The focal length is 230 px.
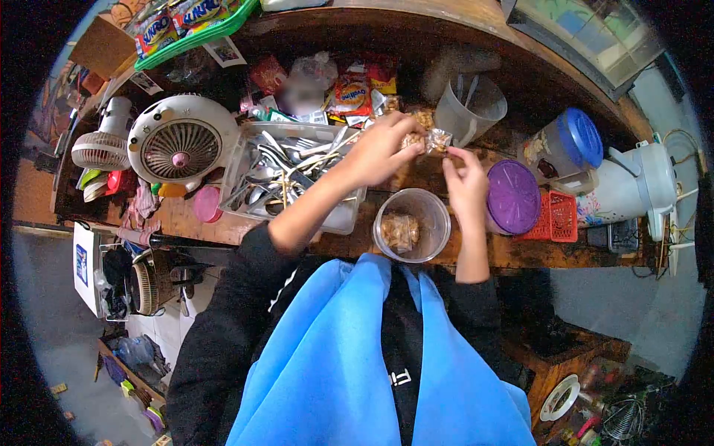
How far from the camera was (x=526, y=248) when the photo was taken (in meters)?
0.466

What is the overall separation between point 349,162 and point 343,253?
234 mm

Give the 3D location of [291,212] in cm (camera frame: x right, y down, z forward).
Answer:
(-9.1, -2.2, 28.3)

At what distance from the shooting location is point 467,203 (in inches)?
11.95

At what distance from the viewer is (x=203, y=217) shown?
471 millimetres

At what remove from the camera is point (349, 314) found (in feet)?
0.762

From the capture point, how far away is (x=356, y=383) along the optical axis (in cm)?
16.9

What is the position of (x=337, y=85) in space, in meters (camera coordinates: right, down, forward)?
(-0.055, -0.312, 0.422)

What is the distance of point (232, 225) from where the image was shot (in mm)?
475

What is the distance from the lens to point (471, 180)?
302 millimetres

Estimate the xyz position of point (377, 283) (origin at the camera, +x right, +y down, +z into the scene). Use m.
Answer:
(0.018, 0.068, 0.289)

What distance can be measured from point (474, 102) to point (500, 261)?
368mm

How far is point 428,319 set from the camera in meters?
0.268

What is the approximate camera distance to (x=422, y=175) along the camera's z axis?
0.478m

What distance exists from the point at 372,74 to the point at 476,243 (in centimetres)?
41.5
